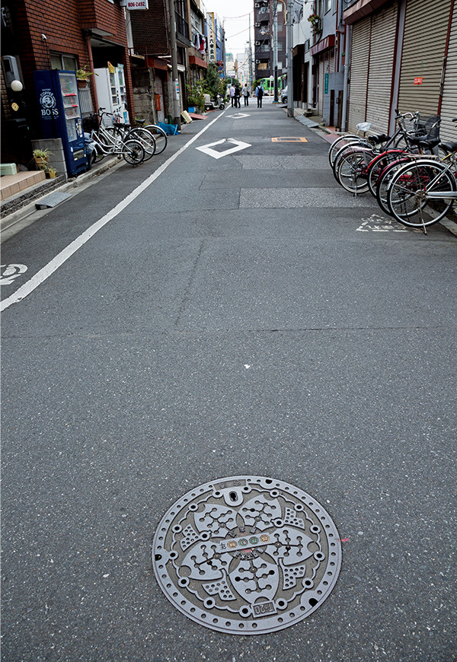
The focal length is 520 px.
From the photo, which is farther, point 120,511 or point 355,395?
point 355,395

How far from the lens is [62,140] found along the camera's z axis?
38.8ft

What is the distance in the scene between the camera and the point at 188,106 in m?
38.4

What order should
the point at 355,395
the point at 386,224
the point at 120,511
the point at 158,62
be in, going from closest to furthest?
1. the point at 120,511
2. the point at 355,395
3. the point at 386,224
4. the point at 158,62

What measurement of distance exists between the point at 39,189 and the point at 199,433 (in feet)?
29.5

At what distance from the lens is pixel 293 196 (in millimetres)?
9977

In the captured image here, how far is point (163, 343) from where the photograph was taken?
446 cm

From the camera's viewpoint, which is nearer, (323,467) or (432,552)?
(432,552)

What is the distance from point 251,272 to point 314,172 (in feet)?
24.3

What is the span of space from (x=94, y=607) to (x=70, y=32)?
16055 mm

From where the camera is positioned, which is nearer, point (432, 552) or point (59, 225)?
point (432, 552)

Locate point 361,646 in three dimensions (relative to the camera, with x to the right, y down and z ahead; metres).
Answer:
(0.52, 1.23, 2.04)

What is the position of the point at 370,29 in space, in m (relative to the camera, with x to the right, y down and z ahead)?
(4.56, -9.69, 16.78)

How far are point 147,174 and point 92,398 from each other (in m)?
10.2

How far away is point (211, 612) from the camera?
2197 millimetres

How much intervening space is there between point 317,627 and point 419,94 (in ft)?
40.4

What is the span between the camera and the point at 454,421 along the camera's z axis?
3.33m

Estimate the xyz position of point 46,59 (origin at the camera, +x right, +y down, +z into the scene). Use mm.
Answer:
(-4425, -6587, 12688)

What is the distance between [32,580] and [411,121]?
429 inches

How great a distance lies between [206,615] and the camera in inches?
86.0

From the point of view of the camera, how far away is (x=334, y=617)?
2.15 metres

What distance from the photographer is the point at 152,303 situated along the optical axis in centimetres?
527

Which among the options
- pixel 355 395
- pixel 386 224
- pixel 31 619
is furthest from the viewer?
pixel 386 224
